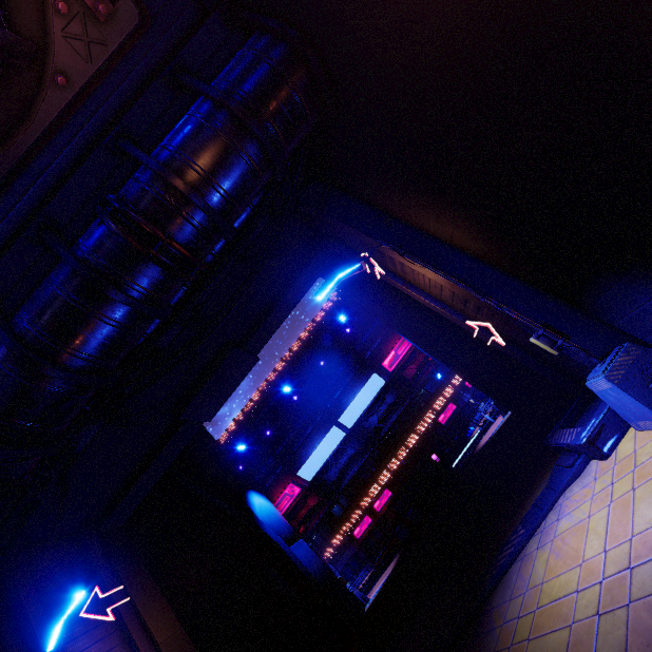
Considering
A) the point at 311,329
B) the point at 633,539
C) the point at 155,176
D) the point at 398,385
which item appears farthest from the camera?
the point at 311,329

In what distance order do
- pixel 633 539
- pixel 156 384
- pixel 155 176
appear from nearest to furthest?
1. pixel 633 539
2. pixel 155 176
3. pixel 156 384

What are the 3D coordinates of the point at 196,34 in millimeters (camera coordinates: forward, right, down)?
(5807, -2195, -4958)

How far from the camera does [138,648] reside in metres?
9.29

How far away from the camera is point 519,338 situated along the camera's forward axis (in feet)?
27.1

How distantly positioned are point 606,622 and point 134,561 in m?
13.1

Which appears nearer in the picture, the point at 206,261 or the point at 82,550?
the point at 206,261

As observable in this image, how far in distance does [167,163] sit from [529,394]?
1555cm

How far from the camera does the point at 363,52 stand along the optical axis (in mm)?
4978

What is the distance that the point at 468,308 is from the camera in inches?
347

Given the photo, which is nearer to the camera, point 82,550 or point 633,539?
point 633,539

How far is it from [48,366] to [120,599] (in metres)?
9.26

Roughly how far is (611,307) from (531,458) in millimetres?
5980

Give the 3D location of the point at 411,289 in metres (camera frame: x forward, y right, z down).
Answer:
(10.10, 2.58, -1.08)

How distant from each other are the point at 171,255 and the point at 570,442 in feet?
27.0

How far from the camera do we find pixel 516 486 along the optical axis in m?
9.49

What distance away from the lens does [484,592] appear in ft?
21.3

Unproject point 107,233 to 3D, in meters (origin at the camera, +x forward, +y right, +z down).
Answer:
(5.42, -3.49, -1.47)

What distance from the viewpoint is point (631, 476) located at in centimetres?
490

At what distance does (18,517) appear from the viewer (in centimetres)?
861

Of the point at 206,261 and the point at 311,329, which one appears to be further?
the point at 311,329

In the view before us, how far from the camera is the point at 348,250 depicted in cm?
1118

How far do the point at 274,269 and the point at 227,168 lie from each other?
5488 mm
